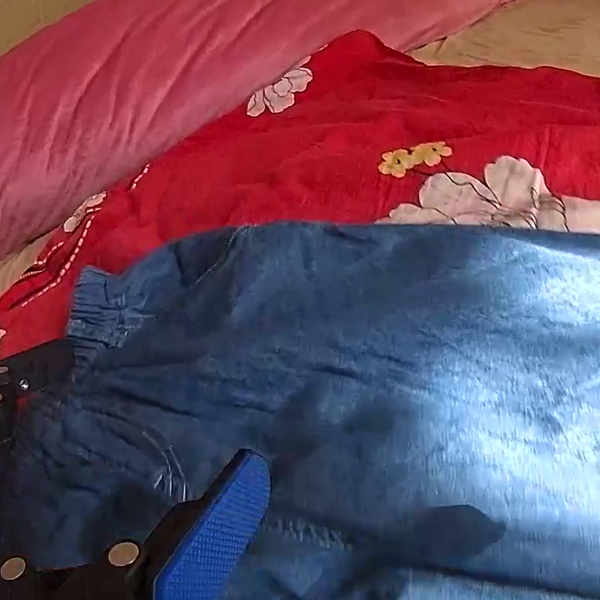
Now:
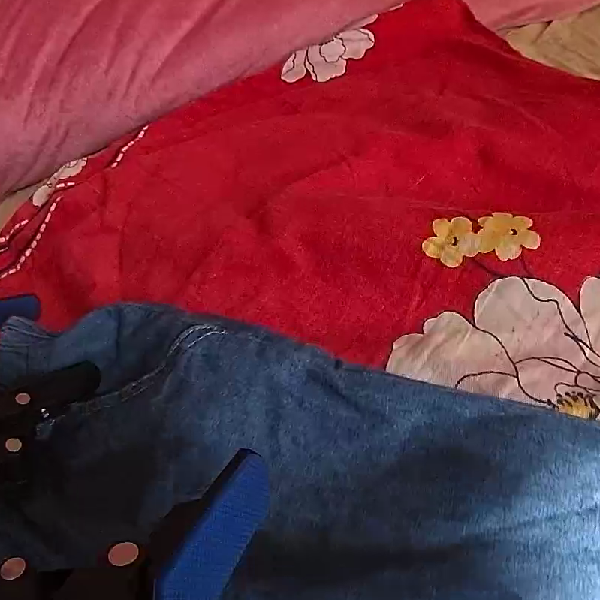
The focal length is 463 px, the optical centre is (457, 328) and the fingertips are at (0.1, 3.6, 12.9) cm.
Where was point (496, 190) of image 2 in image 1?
[420, 138]
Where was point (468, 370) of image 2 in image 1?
[423, 223]
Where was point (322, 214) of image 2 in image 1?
[311, 166]
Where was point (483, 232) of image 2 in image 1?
[414, 153]
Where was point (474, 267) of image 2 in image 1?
[414, 173]
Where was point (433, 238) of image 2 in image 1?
[384, 162]
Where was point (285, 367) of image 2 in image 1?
[309, 228]
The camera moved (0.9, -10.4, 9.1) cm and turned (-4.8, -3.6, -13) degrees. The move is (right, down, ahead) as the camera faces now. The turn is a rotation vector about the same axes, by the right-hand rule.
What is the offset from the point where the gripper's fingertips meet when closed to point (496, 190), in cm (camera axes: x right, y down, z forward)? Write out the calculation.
In image 1: (420, 138)
Lens distortion: too large to triangulate
Depth: about 24.9 cm
Right of the camera: about 2.2 cm
Down from the camera: about -7.7 cm
Offset = (right, down, depth) - fingertips = (2.2, -7.7, 24.9) - (0.1, 3.6, 12.9) = (2.1, -11.3, 12.0) cm
Is that point where the fingertips would close? no
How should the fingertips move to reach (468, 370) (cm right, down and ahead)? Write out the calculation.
In image 1: (423, 223)
Lens distortion: small
Without the rotation = (423, 223) rotated by (4.8, 3.6, 13) degrees = (481, 180)
Disparity in y = 180 - 370 = -190 px
Pixels from centre = 180 - 328 = -148 px
Depth = (focal length * move down - pixels from centre * move ahead) / disparity = (463 * (-10.4) - (-148) * 9.1) / (-190) = (-4815.2 - (-1346.8)) / (-190) = -3468.4 / (-190) = 18.3 cm
Right of the camera = (x - centre x) * depth / focal length = (468 - 457) * 18.3 / 463 = 0.4 cm
Down from the camera = (y - centre y) * depth / focal length = (370 - 328) * 18.3 / 463 = 1.7 cm
Offset = (right, down, depth) - fingertips = (0.4, 1.7, 18.3) - (0.1, 3.6, 12.9) = (0.3, -1.9, 5.4) cm
Is that point where the fingertips would close? no
